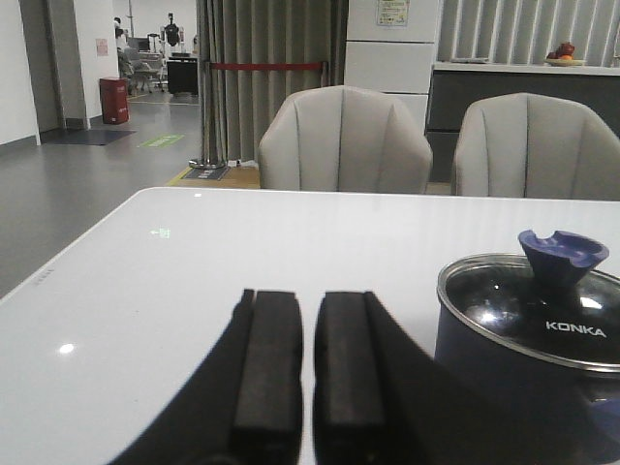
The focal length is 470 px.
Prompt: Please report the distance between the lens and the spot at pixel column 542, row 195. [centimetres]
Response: 135.1 centimetres.

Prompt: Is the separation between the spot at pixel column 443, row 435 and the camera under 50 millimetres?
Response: No.

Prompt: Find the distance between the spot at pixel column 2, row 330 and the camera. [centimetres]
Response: 46.0 centimetres.

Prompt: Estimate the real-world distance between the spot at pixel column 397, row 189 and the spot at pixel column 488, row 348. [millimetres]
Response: 1029 millimetres.

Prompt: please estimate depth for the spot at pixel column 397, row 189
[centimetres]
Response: 133.2 centimetres.

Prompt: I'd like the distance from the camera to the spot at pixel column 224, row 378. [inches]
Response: 3.2 inches.

